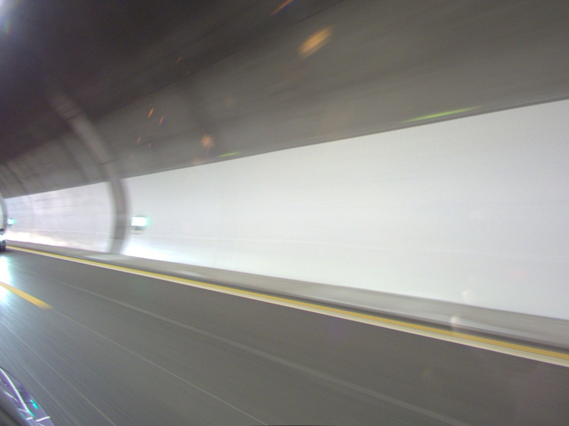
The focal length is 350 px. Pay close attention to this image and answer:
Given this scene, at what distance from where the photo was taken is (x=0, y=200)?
93.3 feet

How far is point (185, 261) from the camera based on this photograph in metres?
11.2

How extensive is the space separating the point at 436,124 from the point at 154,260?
10.2 m

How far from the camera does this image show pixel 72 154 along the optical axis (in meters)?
16.1

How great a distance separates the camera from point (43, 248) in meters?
18.8

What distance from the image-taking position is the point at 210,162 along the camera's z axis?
10.4 metres

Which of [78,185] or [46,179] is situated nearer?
[78,185]

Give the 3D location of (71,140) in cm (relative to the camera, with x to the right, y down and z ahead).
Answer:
(-898, -300, 1524)

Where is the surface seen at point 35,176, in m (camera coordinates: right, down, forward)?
(-14.21, -2.02, 20.73)

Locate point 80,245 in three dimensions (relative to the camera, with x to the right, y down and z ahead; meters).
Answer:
(-9.89, 1.55, 17.53)

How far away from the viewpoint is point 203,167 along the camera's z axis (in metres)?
10.6

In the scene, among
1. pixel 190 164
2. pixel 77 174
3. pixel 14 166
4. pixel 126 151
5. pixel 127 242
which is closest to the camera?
pixel 190 164

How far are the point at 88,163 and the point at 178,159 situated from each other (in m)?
6.75

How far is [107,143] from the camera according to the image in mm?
13666

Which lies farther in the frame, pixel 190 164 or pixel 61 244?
pixel 61 244

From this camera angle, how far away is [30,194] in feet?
75.4

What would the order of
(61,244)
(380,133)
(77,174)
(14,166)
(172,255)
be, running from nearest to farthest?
(380,133), (172,255), (77,174), (61,244), (14,166)

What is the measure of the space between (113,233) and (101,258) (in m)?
2.28

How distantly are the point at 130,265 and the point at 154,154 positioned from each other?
3637 mm

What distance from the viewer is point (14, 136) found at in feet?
60.3

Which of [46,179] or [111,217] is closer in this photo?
[111,217]

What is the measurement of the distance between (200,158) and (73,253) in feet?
29.3

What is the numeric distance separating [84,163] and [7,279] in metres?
8.04
